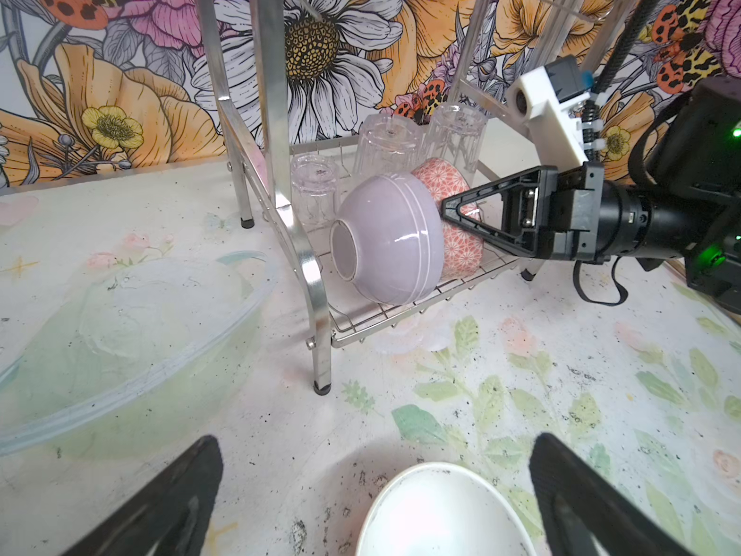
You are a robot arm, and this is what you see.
pointing at the white bowl located at (387, 227): required horizontal and vertical move
Report lengths in millimetres. Roughly is fine. Digits only. Positive means left and up. Answer: [-10, +7]
How far is the orange patterned bowl located at (463, 247) from where the picture was taken, in millimetres? Roughly is fine. Digits only. Answer: 277
gripper pushed 250mm where it points... still short of the white bowl located at (387, 227)? Answer: No.
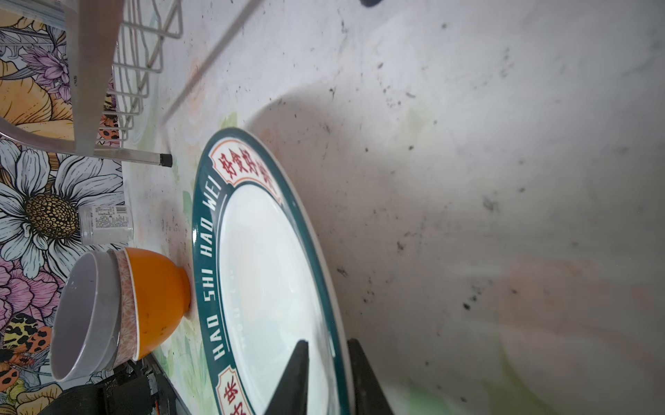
How far is the orange bowl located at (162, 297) from where the picture was taken, in millimetres? Roughly is fine. Digits only. Answer: 246
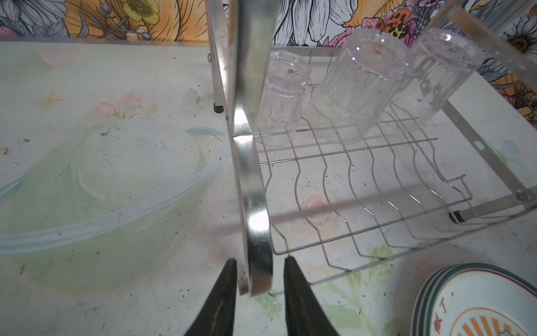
How far is the dish rack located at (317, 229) from where the picture was taken, in millimetres? Roughly is fine. Digits only. Answer: 231
